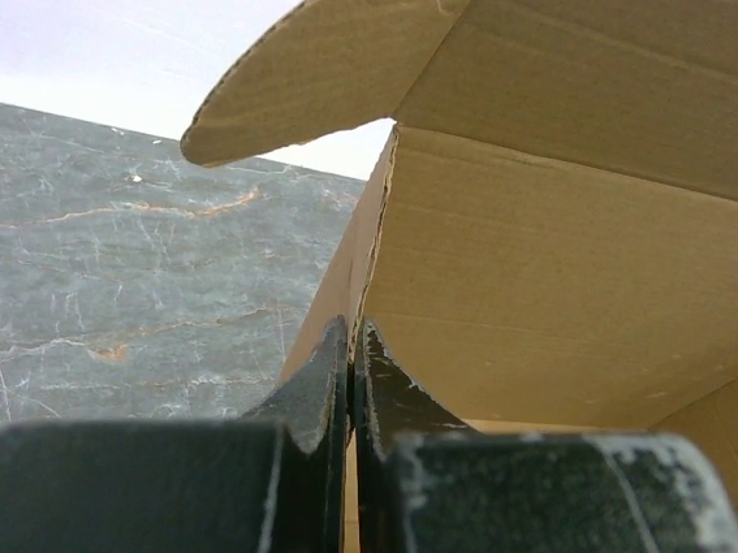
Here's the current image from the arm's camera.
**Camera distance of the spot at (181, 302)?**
Somewhere near 347 millimeters.

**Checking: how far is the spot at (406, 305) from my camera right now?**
It's 201 millimeters away.

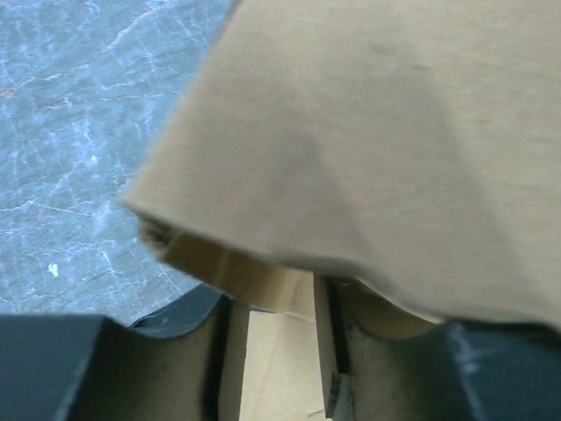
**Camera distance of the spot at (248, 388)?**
Somewhere near 217 millimeters.

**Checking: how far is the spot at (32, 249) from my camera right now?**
It's 262 millimeters away.

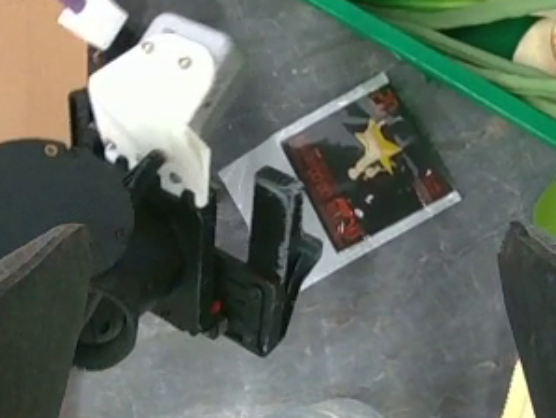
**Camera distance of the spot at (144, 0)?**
Somewhere near 513 millimeters.

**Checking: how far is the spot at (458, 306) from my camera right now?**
It's 424 millimeters away.

